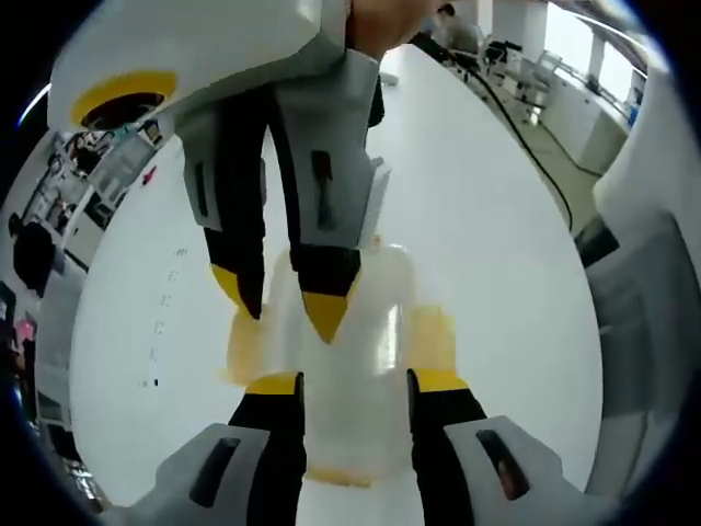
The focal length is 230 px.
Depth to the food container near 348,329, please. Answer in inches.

8.4 in

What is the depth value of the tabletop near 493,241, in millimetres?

240 mm

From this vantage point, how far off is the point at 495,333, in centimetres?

19.2 cm

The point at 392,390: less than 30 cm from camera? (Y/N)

Y

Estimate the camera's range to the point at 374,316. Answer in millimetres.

218 mm

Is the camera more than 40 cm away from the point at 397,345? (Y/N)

N

